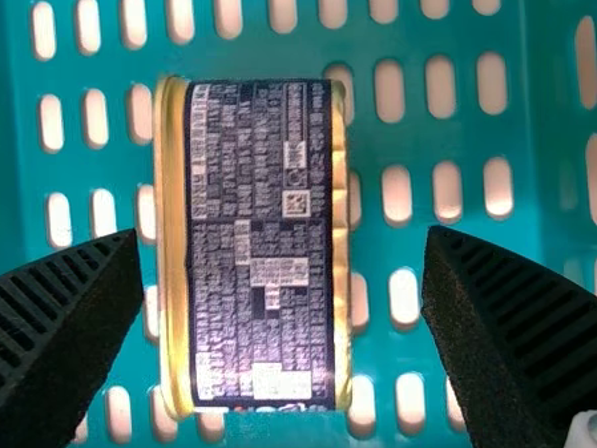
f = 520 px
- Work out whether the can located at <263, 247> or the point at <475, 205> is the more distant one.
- The point at <475, 205>
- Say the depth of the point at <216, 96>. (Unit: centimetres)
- 14.0 cm
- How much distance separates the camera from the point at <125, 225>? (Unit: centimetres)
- 19.9 cm
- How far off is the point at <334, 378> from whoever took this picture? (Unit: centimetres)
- 13.7 cm
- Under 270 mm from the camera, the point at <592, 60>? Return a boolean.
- True
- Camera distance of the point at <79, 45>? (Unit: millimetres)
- 199 mm
